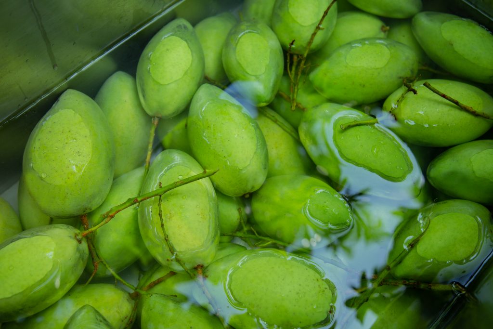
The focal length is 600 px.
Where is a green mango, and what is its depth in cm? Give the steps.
Location: (69, 157)
Opposite edges: (61, 217), (79, 92)
Apparent size = sqrt((79 - 61)**2 + (217 - 92)**2) = 126 px
Actual size ~ 10.5 cm
Distance = focal length * actual size / apparent size = 600 * 10.5 / 126 = 50.0 cm
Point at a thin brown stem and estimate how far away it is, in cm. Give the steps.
Location: (143, 198)
Opposite edges: (76, 235), (217, 169)
Apparent size = sqrt((217 - 76)**2 + (235 - 169)**2) = 156 px
Actual size ~ 12.5 cm
Distance = focal length * actual size / apparent size = 600 * 12.5 / 156 = 48.1 cm
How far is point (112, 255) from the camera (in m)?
0.52
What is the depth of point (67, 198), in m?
0.49
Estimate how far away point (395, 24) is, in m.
0.64
